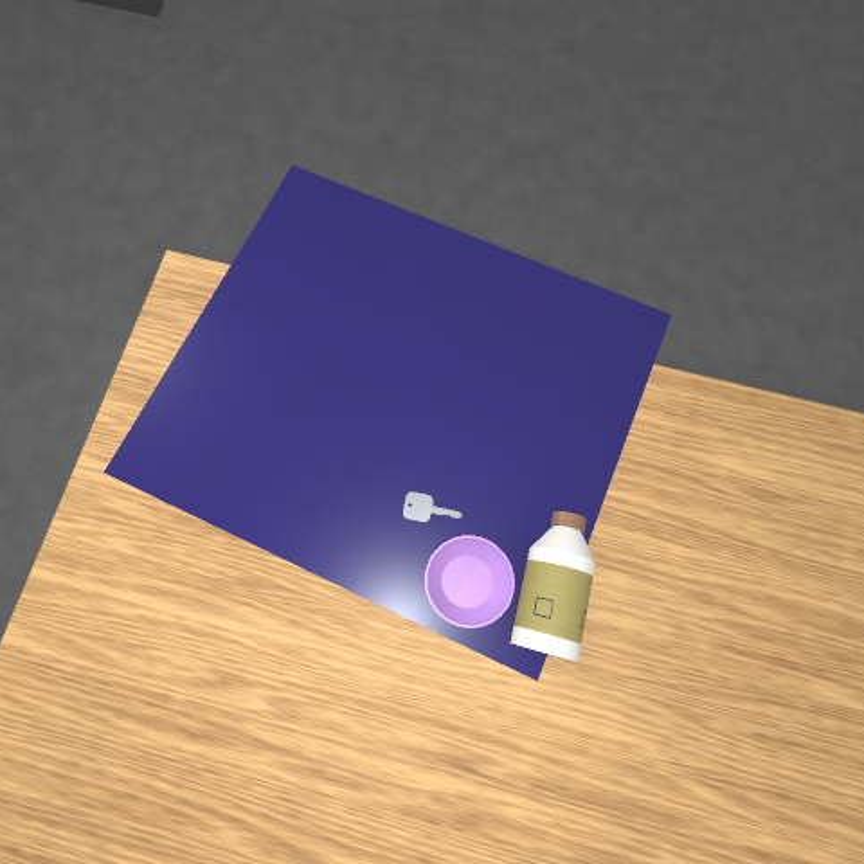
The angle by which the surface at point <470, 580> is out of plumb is 90°.
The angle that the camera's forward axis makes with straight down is 17°.
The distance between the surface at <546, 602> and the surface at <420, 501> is 151 mm.
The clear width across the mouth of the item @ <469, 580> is 78 mm.
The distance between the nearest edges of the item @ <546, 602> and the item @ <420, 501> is 71 mm.
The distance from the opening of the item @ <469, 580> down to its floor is 18 mm.
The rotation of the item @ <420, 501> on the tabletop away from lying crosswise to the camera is 11°.
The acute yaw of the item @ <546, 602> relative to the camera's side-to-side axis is 76°.
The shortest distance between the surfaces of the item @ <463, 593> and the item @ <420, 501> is 26 mm.
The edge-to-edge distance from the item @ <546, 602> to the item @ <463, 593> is 6 mm.
